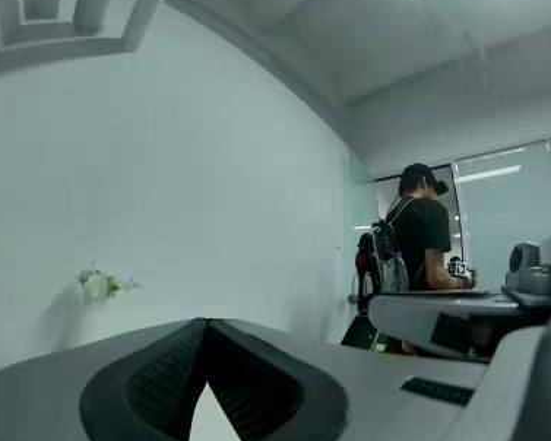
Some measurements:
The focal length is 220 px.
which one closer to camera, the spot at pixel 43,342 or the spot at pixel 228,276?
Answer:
The spot at pixel 43,342
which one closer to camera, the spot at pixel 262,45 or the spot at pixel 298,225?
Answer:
The spot at pixel 298,225
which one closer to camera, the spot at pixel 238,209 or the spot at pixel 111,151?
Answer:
The spot at pixel 111,151
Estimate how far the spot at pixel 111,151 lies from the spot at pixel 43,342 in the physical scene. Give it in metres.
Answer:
0.738 metres
